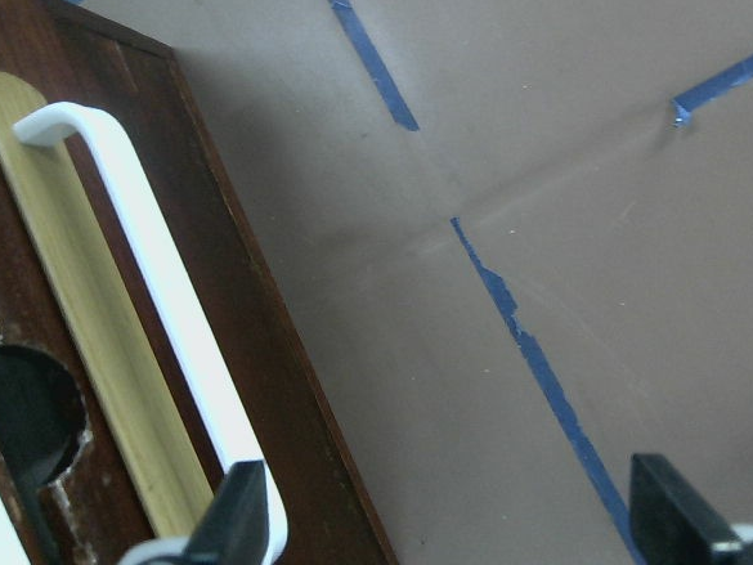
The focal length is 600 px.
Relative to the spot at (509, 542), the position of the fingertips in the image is higher.
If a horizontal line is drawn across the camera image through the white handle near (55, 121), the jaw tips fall below it.
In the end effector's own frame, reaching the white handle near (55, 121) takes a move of 12 centimetres to the left, 10 centimetres up and 4 centimetres forward.
